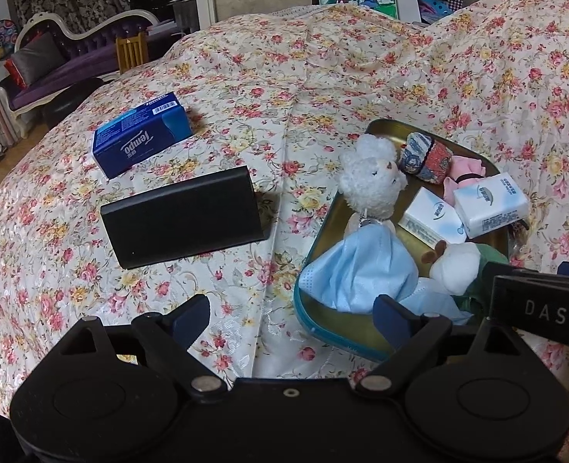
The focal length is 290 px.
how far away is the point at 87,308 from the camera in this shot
264 mm
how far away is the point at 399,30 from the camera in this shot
534 mm
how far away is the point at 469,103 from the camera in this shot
374 mm
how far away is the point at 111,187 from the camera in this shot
374 mm
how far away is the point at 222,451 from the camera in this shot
40 mm
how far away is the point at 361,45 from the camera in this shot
540 mm
